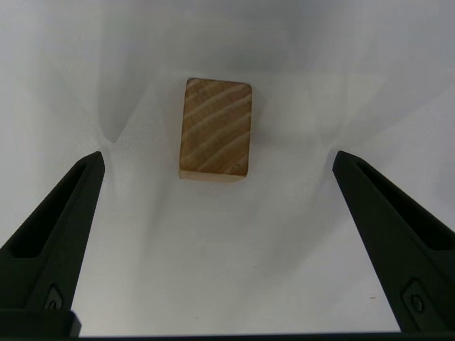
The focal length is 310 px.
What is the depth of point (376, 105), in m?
0.12
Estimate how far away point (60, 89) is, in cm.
12.0
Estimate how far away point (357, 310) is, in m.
0.22
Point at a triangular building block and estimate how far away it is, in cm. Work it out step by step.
Location: (215, 129)
Edges: (182, 127), (250, 132)
Size in the image = sqrt((250 - 182)^2 + (132 - 127)^2) = 68 px
Actual size ≈ 2.5 cm
Distance from the camera = focal length * actual size / size in the image = 310 * 2.5 / 68 = 11.4 cm
